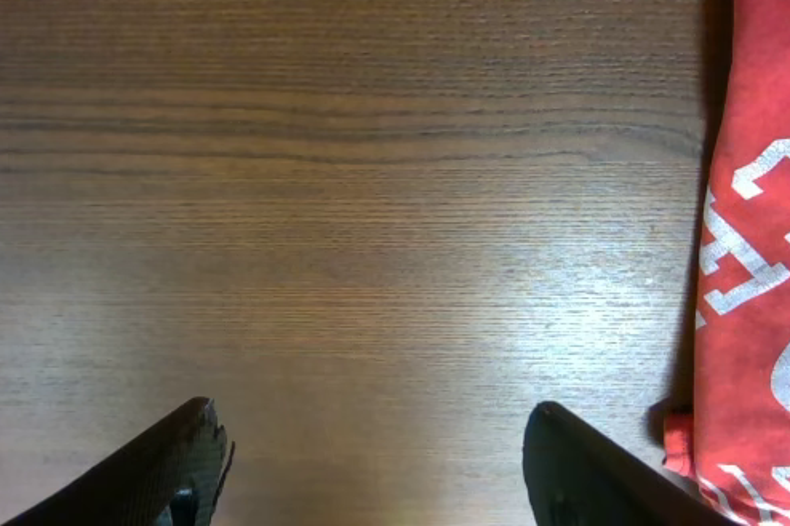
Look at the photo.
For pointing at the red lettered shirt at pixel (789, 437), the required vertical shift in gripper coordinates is down.
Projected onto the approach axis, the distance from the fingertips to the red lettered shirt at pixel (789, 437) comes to 10.1 cm.
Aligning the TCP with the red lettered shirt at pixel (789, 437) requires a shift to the right.
